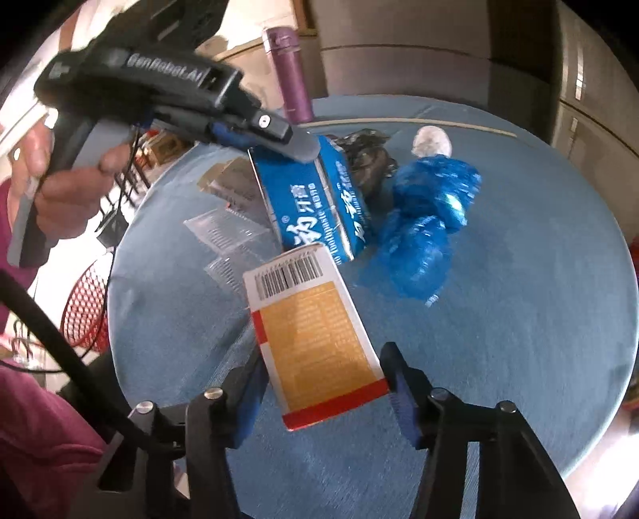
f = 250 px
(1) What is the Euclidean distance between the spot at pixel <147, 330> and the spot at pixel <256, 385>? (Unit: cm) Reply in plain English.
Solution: The straight-line distance between the spot at pixel <147, 330> and the spot at pixel <256, 385> is 16.6 cm.
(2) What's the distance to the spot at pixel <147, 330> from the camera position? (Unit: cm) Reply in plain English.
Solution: The range from the camera to the spot at pixel <147, 330> is 18.2 cm.
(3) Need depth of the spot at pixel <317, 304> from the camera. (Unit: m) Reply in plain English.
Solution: Relative to the camera, the spot at pixel <317, 304> sits at a depth of 0.107 m.
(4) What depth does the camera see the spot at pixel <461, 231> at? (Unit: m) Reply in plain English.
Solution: The range from the camera to the spot at pixel <461, 231> is 0.191 m.
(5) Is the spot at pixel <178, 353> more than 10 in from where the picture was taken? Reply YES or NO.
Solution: NO
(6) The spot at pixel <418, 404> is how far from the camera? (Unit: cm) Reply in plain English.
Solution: The spot at pixel <418, 404> appears at a camera distance of 6.9 cm.
